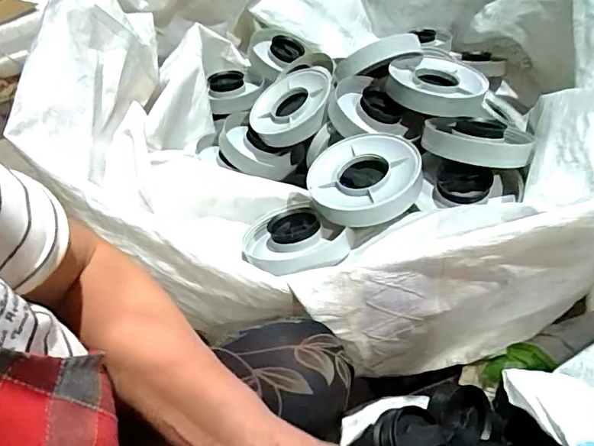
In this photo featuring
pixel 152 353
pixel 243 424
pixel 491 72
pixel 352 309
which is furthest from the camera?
pixel 491 72

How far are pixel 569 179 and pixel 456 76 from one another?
277mm

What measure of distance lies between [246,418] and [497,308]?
12.74 inches

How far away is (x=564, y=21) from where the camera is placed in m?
1.035

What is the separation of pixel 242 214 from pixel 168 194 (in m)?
0.112

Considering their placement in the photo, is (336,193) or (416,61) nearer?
(336,193)

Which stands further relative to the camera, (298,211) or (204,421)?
(298,211)

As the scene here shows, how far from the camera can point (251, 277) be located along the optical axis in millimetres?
472

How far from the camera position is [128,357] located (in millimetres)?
325

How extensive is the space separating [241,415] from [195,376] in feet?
0.135

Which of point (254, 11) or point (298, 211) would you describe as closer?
point (298, 211)

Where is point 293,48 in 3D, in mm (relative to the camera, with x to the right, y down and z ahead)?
(-7, -374, 1024)

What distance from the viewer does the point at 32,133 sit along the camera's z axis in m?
0.596

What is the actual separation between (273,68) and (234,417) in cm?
86.1

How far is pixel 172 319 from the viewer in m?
0.340

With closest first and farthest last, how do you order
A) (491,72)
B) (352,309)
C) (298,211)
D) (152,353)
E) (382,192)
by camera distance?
(152,353), (352,309), (382,192), (298,211), (491,72)

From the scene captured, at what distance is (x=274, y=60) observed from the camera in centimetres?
104.9

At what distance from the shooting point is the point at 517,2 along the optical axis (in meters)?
1.116

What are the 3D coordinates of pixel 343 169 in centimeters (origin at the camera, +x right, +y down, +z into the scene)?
(6.7, -7.7, 69.5)

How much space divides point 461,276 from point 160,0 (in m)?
0.813

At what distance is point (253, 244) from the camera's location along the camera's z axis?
73.4 centimetres

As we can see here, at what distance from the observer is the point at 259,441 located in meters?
0.283

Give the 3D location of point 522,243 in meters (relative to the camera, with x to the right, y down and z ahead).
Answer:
(0.209, 0.019, 0.442)
